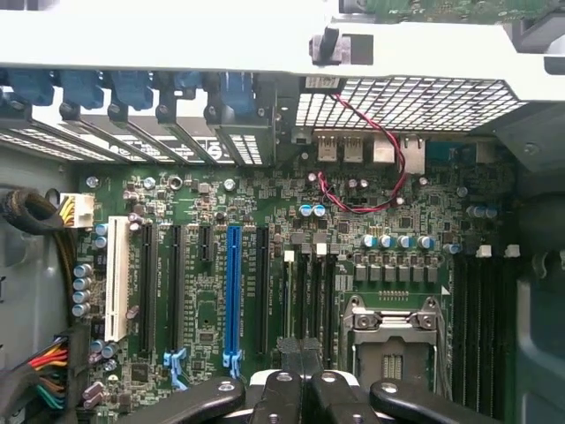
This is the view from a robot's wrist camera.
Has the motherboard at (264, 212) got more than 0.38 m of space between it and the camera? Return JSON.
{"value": false}
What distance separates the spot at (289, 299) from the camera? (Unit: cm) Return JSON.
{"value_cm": 24.8}
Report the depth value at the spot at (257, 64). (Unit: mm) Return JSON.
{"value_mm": 106}
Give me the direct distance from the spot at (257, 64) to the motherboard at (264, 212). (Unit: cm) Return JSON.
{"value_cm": 15.6}
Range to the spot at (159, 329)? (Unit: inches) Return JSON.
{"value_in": 10.0}
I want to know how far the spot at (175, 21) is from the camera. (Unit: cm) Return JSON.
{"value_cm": 10.6}
